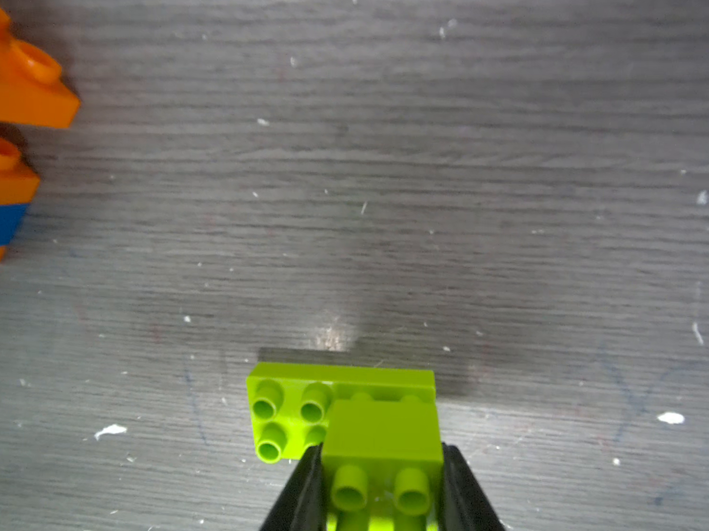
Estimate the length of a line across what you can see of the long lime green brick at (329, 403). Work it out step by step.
Real span ≈ 5.9 cm
Edges: (251, 414), (435, 389)
Apparent span = sqrt((435 - 251)^2 + (414 - 389)^2) = 186 px
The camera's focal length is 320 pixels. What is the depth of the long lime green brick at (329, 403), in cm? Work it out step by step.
Distance = focal length * real span / apparent span = 320 * 5.9 / 186 = 10.2 cm
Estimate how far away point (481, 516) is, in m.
0.067
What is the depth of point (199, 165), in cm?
9.6
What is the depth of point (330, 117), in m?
0.088
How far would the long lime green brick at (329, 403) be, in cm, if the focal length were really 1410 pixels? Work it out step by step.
Distance = focal length * real span / apparent span = 1410 * 5.9 / 186 = 44.7 cm
